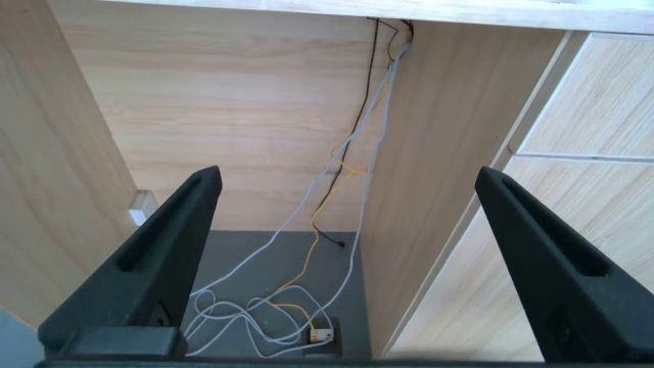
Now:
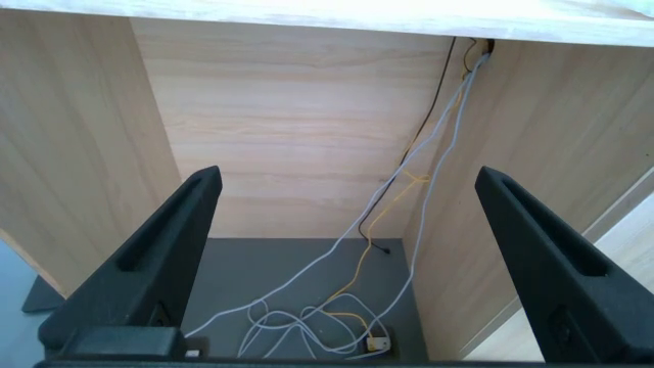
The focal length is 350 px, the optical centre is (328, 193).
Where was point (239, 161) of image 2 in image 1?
[183, 151]
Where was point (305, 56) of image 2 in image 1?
[230, 46]
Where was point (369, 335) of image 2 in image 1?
[311, 326]
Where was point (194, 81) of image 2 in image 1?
[125, 71]
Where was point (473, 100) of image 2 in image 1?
[400, 90]
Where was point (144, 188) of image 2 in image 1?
[73, 175]
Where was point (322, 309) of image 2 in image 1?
[269, 300]
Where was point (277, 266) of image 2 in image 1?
[229, 257]
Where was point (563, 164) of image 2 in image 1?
[450, 150]
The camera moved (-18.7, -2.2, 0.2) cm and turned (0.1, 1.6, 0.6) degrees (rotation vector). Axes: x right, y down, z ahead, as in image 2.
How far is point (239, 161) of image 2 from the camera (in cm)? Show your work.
Same point in image 1: (183, 151)
Lens distortion: small
With the camera's turn undone = (183, 151) rotated by (-0.1, -1.6, -0.6) degrees = (171, 153)
Shift in x = 171 − 239 = -68 px
Pixels from centre = 171 − 328 = -157 px
Depth = (focal length × move right − pixels from centre × move ahead) ÷ shift = (350 × (-18.7) − (-157) × 0.2) ÷ (-68) = (-6545 − (-31.4)) ÷ (-68) = -6513.6 ÷ (-68) = 95.8 cm
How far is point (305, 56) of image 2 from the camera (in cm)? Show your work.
Same point in image 1: (230, 46)
Lens distortion: small
With the camera's turn undone = (230, 46) rotated by (-0.1, -1.6, -0.6) degrees = (218, 47)
Shift in x = 218 − 305 = -87 px
Pixels from centre = 218 − 328 = -110 px
Depth = (focal length × move right − pixels from centre × move ahead) ÷ shift = (350 × (-18.7) − (-110) × 0.2) ÷ (-87) = (-6545 − (-22)) ÷ (-87) = -6523 ÷ (-87) = 75.0 cm
